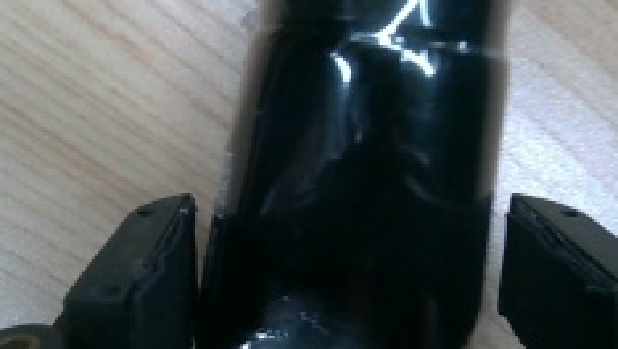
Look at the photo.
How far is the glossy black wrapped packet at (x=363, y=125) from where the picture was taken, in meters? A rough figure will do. 0.07 meters.
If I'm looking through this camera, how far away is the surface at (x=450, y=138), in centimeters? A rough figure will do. 7 centimeters.
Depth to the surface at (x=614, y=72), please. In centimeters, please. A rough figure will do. 11 centimeters.
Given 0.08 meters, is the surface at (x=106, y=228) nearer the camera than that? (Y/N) N.
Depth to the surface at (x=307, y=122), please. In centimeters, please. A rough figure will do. 7 centimeters.
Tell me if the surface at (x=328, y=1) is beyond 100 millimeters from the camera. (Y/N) N.
